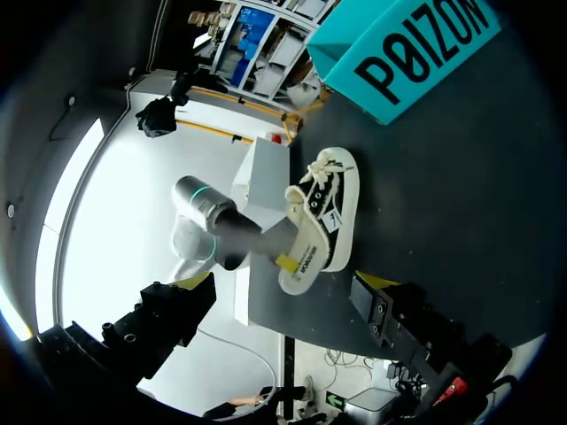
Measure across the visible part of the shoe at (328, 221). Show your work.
Physical span ≈ 12.6 cm
Opposite edges: (289, 219), (353, 223)
Span in the image = √((353 - 289)² + (223 - 219)²) = 64 px
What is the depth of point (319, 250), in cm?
32.0
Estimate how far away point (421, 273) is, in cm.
19.1
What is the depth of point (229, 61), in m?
1.971
